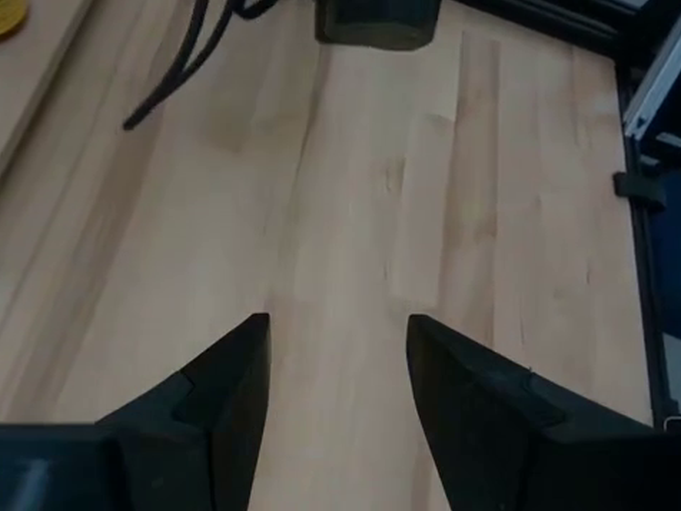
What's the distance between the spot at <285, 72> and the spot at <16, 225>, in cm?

Just about 25.2 cm.

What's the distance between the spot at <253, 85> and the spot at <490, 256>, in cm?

Just about 25.3 cm.

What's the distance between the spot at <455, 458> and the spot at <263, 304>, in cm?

Just about 26.3 cm.

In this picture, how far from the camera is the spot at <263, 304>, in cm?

Maybe 33.4 cm.

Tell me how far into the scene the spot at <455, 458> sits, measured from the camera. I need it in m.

Maybe 0.083 m.

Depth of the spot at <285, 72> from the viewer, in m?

Maybe 0.414 m.

